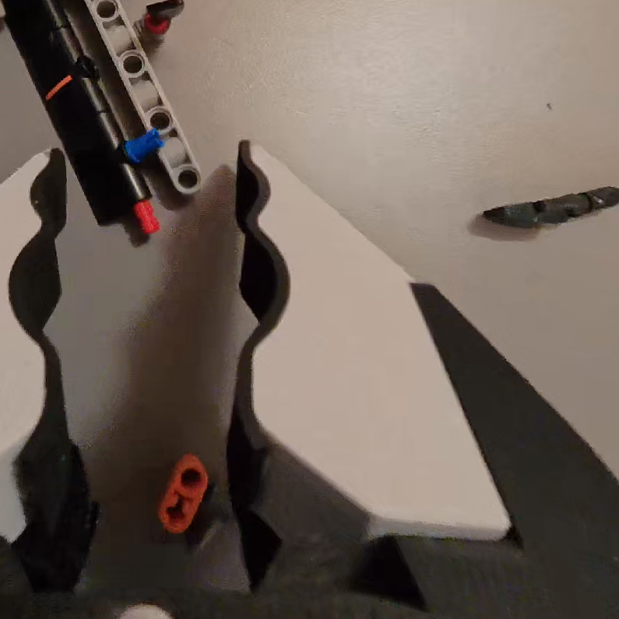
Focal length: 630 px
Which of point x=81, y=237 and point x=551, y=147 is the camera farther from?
point x=551, y=147

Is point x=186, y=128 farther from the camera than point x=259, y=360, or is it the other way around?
point x=186, y=128

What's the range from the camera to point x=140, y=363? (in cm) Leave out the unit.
15

